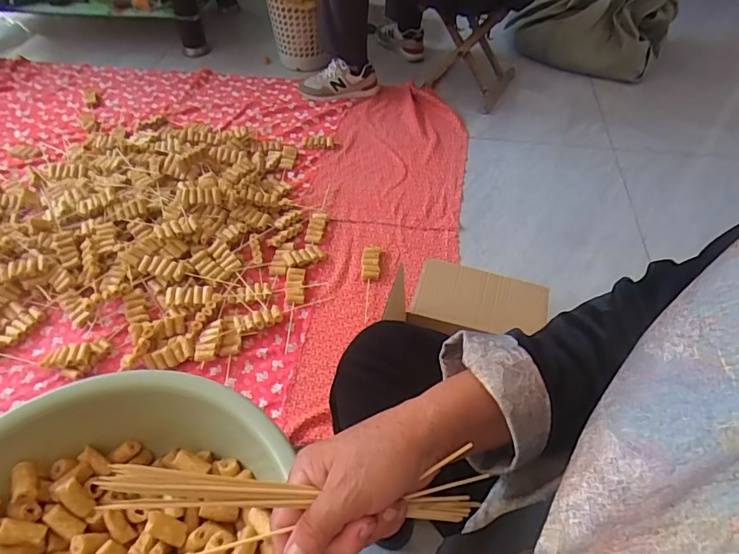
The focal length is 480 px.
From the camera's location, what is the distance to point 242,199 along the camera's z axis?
47.65 inches

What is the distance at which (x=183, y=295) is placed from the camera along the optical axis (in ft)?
3.381

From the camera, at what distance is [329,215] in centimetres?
127.2

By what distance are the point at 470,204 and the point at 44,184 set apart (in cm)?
112.4

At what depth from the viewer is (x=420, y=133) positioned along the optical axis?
1.560 m

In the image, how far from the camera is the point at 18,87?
163.1 centimetres

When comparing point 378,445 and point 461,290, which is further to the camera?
point 461,290

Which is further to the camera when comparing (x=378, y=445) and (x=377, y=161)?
(x=377, y=161)

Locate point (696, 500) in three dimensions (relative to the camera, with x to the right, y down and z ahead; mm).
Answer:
(105, 72, 155)

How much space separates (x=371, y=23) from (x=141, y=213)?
1.239m

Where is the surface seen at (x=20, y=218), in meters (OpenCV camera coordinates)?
(-0.862, -0.145, 1.192)

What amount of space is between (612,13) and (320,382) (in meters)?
2.033

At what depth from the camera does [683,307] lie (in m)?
0.223

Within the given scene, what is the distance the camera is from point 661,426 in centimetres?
20.2

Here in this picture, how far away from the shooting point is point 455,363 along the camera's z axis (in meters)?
0.384

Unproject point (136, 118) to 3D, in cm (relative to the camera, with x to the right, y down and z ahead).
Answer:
(-72.9, -49.6, 151.5)

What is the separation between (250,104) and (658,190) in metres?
1.285

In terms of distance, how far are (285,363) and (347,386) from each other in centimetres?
56.3

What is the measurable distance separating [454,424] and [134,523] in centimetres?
38.7

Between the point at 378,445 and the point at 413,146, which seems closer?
the point at 378,445

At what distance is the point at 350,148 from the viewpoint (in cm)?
147.7

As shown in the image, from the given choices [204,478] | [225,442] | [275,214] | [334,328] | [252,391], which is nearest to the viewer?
[204,478]

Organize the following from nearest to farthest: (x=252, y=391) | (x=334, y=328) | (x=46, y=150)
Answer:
(x=252, y=391) < (x=334, y=328) < (x=46, y=150)
